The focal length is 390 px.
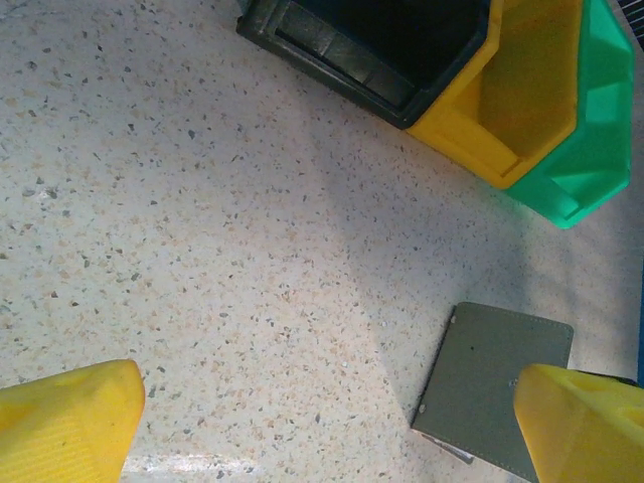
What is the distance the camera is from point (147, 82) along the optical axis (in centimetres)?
18.4

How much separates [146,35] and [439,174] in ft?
0.739

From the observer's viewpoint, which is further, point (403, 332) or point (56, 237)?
point (403, 332)

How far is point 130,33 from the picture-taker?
180 mm

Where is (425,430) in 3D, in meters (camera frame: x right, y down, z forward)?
(0.074, 0.135, 0.278)

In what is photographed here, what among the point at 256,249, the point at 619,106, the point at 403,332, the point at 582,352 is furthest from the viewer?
the point at 582,352

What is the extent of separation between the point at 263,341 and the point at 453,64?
0.189 m

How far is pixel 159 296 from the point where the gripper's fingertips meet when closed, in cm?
11.9

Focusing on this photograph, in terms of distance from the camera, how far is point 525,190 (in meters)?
0.325

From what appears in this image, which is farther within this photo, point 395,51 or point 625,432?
point 395,51

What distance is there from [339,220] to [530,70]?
21.3cm

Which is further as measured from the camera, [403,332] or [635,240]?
[635,240]

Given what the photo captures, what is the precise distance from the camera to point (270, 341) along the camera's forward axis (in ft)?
0.713

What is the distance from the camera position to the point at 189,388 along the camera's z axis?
190 millimetres

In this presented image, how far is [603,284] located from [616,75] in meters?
0.277

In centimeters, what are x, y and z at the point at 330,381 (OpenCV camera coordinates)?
(0.5, 8.7, 24.1)

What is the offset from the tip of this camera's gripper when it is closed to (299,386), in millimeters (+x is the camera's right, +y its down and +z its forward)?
(-14, 51, 134)

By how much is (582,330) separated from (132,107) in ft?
1.734

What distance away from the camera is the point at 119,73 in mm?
176

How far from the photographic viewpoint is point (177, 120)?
19.2 centimetres

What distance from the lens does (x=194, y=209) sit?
0.640 feet

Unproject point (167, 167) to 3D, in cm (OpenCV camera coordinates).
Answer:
(-7.4, -3.5, 18.8)

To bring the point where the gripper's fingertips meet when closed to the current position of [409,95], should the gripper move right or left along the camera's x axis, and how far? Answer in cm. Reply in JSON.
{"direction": "right", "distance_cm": 5.1}

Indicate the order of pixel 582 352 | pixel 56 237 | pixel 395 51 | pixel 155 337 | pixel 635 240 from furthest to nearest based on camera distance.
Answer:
1. pixel 635 240
2. pixel 582 352
3. pixel 395 51
4. pixel 155 337
5. pixel 56 237

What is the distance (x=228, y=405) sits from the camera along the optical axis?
0.201 metres

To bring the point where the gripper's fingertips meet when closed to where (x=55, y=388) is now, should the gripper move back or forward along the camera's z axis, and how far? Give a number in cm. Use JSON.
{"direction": "back", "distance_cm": 1.8}

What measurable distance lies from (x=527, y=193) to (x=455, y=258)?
0.084m
